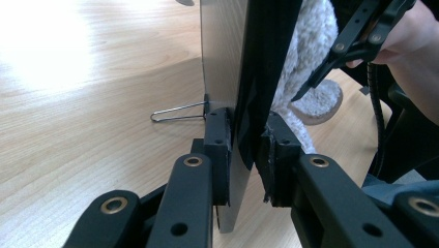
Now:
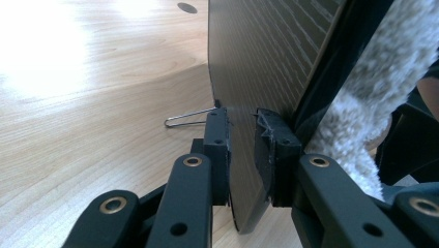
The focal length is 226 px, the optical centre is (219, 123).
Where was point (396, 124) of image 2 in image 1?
[396, 120]
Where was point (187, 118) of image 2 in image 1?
[176, 112]
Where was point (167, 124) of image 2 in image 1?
[154, 119]
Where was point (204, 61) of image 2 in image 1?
[197, 54]
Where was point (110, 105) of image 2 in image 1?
[95, 99]
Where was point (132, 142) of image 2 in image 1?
[115, 136]
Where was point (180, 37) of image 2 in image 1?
[175, 30]
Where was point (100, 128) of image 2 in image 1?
[84, 122]
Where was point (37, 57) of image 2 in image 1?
[23, 50]
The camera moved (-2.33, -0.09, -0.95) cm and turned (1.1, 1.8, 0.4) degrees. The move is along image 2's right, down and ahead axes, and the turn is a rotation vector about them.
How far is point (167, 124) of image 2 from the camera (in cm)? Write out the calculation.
Match in image 1: (154, 119)
Lens distortion: small
Corrected for the turn = (154, 119) rotated by (-1.1, -1.8, -0.4) degrees = (146, 124)
Shift in x = 146 − 167 = -21 px
Pixels from centre = 146 − 219 = -73 px
Depth = (focal length × move right − pixels from centre × move ahead) ÷ shift = (226 × (-2.33) − (-73) × (-0.95)) ÷ (-21) = (-526.58 − 69.35) ÷ (-21) = -595.93 ÷ (-21) = 28.4 cm
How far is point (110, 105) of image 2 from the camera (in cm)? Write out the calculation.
Match in image 1: (95, 99)
Lens distortion: small
Corrected for the turn = (95, 99) rotated by (-1.1, -1.8, -0.4) degrees = (86, 104)
Shift in x = 86 − 110 = -24 px
Pixels from centre = 86 − 219 = -133 px
Depth = (focal length × move right − pixels from centre × move ahead) ÷ shift = (226 × (-2.33) − (-133) × (-0.95)) ÷ (-24) = (-526.58 − 126.35) ÷ (-24) = -652.93 ÷ (-24) = 27.2 cm
